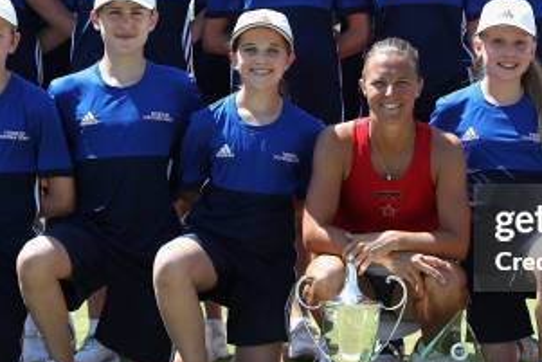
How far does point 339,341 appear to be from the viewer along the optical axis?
22.0 ft

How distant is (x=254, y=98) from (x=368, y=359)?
1455mm

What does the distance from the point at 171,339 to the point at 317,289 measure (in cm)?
79

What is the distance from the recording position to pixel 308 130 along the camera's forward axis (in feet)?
24.5

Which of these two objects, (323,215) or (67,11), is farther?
(67,11)

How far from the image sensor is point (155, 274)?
23.4ft

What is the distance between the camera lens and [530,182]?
7416mm

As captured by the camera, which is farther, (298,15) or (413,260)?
(298,15)

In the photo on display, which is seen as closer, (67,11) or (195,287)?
(195,287)

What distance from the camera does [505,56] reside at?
7423 millimetres

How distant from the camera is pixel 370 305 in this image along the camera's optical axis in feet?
21.7

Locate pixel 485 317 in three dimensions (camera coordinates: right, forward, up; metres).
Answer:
(1.00, 7.44, -0.64)

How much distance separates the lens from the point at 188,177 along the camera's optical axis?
294 inches

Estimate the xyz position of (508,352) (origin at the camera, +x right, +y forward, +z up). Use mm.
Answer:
(1111, 7432, -801)

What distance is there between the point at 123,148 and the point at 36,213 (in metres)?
0.52

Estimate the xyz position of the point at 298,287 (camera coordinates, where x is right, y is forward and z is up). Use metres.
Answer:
(0.12, 7.04, -0.47)

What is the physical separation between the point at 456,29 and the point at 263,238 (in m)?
1.72

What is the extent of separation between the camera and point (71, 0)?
8.58 m

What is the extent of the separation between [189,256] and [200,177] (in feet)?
1.52

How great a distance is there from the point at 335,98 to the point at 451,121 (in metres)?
1.04

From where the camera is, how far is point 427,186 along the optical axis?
283 inches
